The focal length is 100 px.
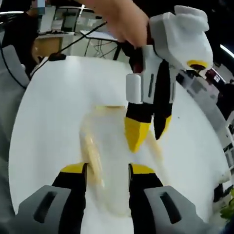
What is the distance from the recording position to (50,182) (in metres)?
0.124

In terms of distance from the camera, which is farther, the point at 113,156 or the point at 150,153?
the point at 150,153

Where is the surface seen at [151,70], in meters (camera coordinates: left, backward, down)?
(-0.040, -0.103, -0.052)

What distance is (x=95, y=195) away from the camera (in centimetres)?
14.0

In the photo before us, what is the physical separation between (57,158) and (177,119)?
17.82 inches

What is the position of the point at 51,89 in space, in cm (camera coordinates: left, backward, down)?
(20.0, -26.5, -8.9)

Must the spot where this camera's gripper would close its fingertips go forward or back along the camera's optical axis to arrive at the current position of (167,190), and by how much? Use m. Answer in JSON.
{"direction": "back", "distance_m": 0.075}

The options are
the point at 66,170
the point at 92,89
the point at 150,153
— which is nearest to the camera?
the point at 66,170

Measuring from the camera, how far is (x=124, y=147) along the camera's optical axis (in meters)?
0.226

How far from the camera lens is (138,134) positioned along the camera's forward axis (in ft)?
0.389

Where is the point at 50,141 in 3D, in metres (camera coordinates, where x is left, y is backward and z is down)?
(0.133, -0.173, 0.049)

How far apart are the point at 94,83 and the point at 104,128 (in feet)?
0.635

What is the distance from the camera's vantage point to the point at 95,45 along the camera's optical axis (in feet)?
2.681

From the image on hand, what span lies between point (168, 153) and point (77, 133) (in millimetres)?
252

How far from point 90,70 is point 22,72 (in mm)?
287

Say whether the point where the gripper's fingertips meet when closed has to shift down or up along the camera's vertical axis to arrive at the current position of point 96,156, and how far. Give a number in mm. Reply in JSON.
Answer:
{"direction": "down", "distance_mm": 21}

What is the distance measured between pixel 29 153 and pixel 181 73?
16.515 ft

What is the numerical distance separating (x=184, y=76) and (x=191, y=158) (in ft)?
15.085

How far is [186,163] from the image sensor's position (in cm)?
25.6

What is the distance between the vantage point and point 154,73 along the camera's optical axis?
0.106 meters

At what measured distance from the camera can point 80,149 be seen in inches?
7.36

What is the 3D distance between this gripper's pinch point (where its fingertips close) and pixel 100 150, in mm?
81

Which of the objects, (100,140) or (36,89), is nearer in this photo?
(100,140)

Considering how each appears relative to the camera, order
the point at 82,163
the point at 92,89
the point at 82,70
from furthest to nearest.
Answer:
1. the point at 82,70
2. the point at 92,89
3. the point at 82,163

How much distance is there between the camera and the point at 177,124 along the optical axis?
1.233 feet

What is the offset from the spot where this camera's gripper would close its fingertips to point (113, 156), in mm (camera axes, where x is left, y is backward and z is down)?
(4, -76, 24)

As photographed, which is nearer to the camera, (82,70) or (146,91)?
(146,91)
